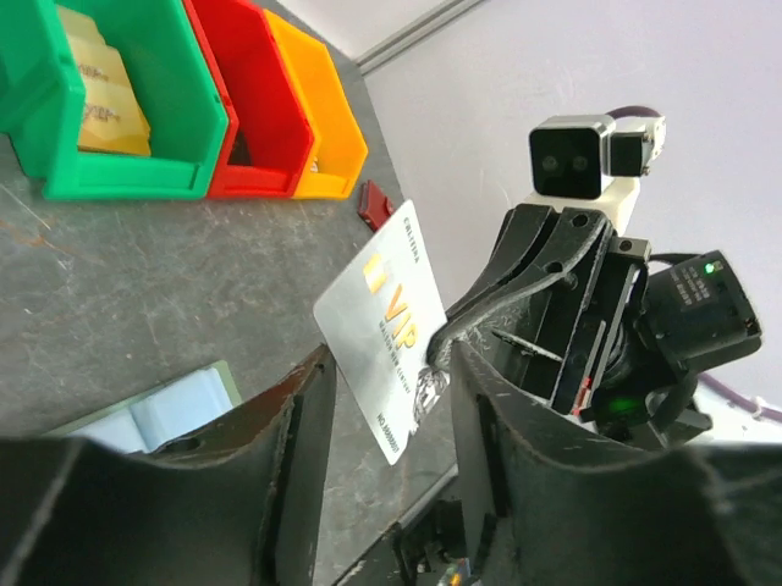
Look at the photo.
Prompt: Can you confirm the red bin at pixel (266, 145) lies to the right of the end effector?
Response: no

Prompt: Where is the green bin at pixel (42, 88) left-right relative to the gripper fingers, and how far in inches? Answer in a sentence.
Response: Measured sideways from the fingers, the position of the green bin at pixel (42, 88) is 7.6 in to the left.

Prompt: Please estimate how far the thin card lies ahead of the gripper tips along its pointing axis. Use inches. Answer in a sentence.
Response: Along the tool axis, the thin card sits beyond the tool tip by 0.5 in.

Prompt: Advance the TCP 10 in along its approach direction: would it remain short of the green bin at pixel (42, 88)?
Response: no

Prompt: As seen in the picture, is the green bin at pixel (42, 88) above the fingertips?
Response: Yes.

